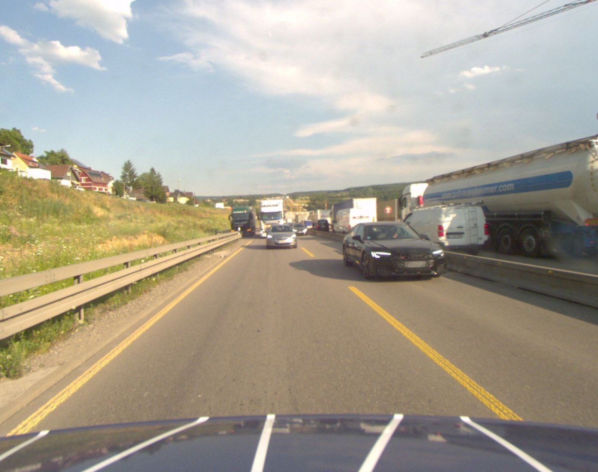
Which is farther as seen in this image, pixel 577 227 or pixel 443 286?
pixel 577 227

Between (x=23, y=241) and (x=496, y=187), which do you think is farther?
(x=23, y=241)

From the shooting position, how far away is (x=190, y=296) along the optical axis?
849cm

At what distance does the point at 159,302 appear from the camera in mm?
8020

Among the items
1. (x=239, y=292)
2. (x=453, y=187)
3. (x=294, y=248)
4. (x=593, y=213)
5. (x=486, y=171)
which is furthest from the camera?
(x=294, y=248)

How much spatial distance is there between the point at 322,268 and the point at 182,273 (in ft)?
15.4

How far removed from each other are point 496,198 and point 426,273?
758cm

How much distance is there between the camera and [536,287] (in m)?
7.59

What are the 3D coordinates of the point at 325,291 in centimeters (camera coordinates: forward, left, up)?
(878, -58, -128)

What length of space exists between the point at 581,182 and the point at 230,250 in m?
16.5

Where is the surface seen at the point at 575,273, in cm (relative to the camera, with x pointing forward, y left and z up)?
(1093, -749, -100)

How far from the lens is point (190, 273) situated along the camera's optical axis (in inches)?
485

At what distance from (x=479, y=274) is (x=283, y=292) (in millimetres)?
4799

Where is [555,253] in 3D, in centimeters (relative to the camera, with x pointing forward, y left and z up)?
(1276, -813, -56)

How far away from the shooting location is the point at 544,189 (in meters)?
12.8

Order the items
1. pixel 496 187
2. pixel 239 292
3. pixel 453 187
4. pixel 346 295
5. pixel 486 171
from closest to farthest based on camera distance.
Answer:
pixel 346 295
pixel 239 292
pixel 496 187
pixel 486 171
pixel 453 187

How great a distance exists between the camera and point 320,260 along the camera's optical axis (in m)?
15.6

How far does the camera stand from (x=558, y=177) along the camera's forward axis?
1222 cm

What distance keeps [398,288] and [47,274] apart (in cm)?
838

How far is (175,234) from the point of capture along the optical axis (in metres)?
28.4

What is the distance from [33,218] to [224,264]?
2261 centimetres

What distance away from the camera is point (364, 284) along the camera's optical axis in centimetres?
969

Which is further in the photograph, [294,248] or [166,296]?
[294,248]
